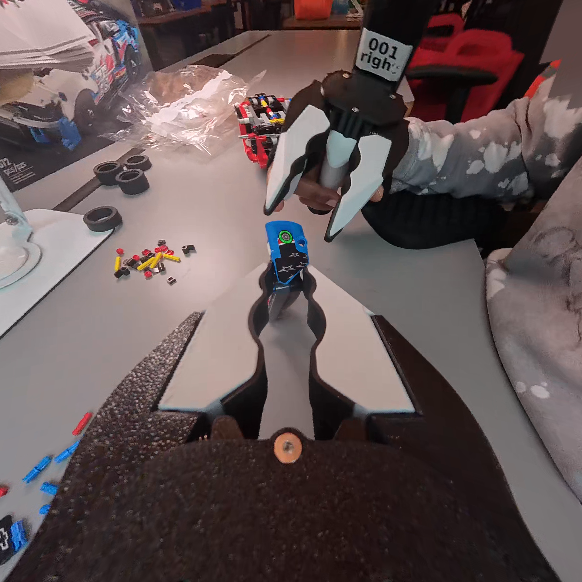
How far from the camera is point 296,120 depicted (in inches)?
7.33

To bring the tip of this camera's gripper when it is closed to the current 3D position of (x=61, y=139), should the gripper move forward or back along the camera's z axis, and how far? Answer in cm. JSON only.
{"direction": "forward", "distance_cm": 28.9}

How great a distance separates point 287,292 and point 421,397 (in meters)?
0.09

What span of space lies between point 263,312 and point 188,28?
13.525ft

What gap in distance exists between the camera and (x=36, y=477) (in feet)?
0.56

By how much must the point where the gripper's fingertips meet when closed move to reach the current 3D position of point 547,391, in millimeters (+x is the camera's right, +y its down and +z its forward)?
(188, 88, 26)

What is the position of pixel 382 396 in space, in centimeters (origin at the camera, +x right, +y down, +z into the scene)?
(2.5, 2.9, 6.6)

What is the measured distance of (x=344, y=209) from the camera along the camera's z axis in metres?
0.17

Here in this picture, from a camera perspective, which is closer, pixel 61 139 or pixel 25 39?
pixel 25 39

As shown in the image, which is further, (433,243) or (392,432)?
(433,243)

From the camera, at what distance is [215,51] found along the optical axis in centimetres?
97.9

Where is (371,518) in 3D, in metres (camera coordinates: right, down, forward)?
(0.014, 0.040, 0.042)

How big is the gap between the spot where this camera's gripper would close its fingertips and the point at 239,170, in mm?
363

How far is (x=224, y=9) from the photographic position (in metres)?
3.10

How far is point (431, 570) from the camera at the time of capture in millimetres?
37

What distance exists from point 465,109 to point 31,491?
1.20 m

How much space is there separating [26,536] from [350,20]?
302.7 cm

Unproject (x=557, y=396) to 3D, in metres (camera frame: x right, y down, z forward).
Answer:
(0.189, 0.075, 0.174)

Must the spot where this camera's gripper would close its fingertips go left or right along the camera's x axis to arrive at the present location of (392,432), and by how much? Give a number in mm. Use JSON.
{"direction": "right", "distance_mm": 24}

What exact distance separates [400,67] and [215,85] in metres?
0.48

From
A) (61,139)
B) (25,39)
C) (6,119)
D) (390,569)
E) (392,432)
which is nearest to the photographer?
(390,569)

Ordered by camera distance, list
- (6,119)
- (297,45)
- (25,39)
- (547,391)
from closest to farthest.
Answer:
(547,391) < (25,39) < (6,119) < (297,45)

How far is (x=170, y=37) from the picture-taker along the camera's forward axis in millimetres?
2572

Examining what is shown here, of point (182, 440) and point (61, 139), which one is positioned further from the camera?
point (61, 139)

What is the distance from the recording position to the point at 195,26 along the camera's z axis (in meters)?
2.84

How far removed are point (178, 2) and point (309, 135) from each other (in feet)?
12.41

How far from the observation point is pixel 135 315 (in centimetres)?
25.4
